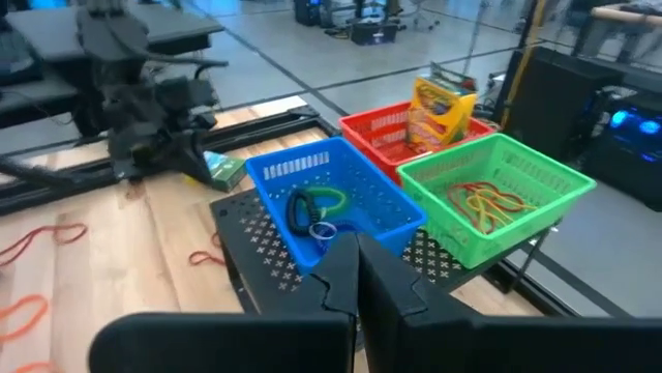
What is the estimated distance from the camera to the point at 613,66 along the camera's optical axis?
2.232m

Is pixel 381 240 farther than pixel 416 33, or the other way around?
pixel 416 33

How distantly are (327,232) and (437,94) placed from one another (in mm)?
207

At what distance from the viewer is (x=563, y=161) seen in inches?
87.25

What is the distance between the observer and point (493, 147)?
38.5cm

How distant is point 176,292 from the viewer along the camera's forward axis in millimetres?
439

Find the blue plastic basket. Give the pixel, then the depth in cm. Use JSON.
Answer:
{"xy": [341, 197], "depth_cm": 36.5}

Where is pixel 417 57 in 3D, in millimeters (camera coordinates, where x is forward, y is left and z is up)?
(3953, -1059, 1551)

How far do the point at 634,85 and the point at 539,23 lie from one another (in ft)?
2.902

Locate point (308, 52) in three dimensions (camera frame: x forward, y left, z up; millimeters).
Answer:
(4077, 236, 1660)

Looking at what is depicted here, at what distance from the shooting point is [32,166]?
1.784 feet

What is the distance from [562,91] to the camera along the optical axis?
2.009m

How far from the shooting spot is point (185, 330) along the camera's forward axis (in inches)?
1.33

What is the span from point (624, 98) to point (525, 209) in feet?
7.457

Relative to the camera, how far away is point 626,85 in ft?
6.772

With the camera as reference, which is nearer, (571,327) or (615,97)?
(571,327)

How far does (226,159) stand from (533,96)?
2.227 m

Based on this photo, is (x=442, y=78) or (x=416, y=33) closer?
(x=442, y=78)
